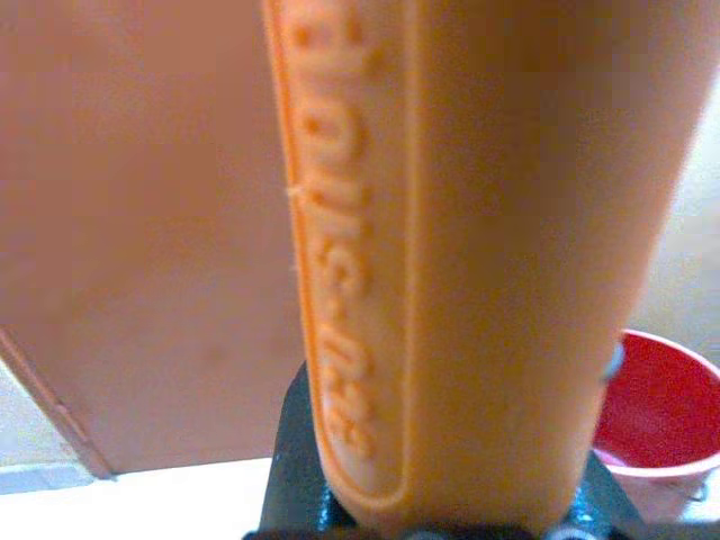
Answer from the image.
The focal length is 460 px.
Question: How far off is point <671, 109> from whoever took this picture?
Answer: 44 mm

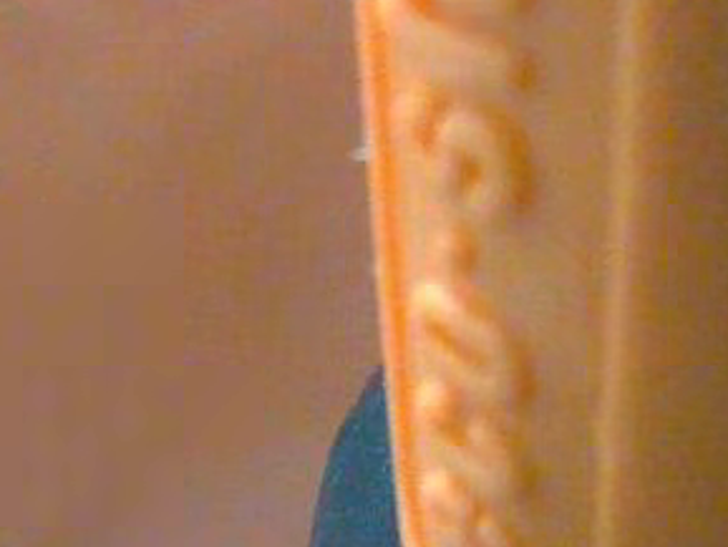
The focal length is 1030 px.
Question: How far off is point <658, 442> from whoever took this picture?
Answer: 55 mm

